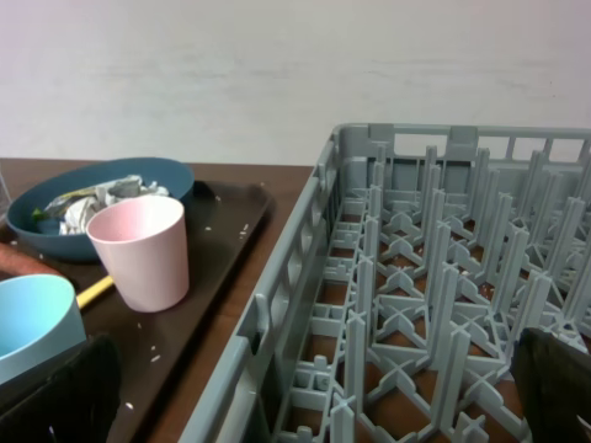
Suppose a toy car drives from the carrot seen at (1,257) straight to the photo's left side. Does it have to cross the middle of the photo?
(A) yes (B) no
B
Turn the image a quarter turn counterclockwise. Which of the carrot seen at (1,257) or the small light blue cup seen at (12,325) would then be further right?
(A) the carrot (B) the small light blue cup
B
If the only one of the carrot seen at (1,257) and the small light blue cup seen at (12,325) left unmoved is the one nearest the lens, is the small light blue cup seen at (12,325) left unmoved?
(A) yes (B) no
A
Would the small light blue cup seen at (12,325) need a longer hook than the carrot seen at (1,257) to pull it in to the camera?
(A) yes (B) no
B
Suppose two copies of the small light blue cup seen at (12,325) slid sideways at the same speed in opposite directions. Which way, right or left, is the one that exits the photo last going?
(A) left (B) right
B
